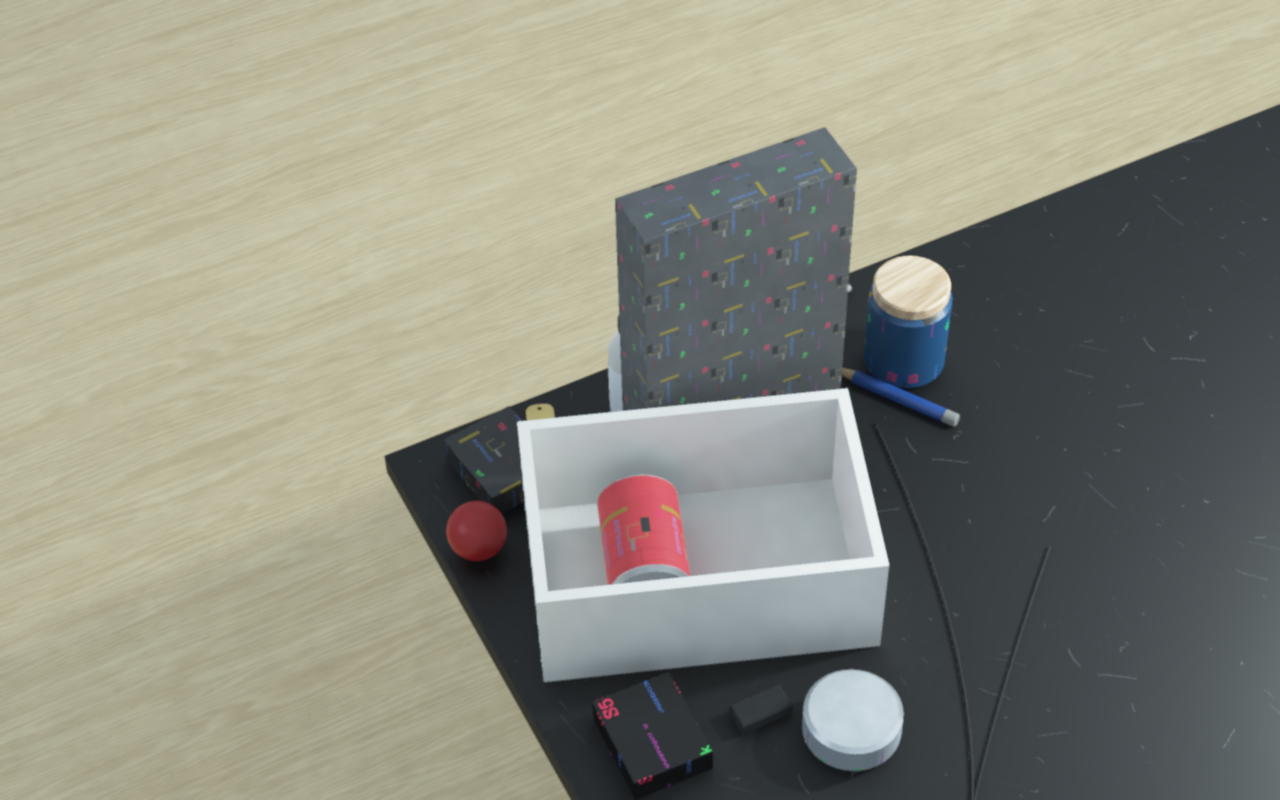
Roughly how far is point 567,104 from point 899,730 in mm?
1862

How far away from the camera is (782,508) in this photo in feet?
6.88

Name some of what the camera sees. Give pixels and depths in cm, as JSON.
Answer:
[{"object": "can", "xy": [852, 720], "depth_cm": 190.7}, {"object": "box", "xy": [737, 277], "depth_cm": 196.2}]

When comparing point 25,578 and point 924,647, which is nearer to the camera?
point 924,647

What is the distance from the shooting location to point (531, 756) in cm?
279.7

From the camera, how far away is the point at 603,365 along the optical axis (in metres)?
3.22

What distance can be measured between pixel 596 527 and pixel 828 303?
0.978 ft

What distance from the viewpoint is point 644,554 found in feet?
6.47

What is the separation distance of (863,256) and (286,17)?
108.0 cm

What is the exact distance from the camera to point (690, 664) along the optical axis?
1.99m

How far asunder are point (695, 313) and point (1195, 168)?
0.70 metres

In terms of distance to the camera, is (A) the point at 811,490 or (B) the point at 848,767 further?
(A) the point at 811,490

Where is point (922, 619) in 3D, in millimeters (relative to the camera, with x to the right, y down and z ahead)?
(253, 197, 2016)

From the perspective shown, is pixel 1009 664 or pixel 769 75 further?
pixel 769 75

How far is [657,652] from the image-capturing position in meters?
1.97

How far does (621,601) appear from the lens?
190.2cm

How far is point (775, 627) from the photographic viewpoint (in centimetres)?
195.8

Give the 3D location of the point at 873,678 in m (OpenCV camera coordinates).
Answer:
(0.201, 0.240, 1.935)
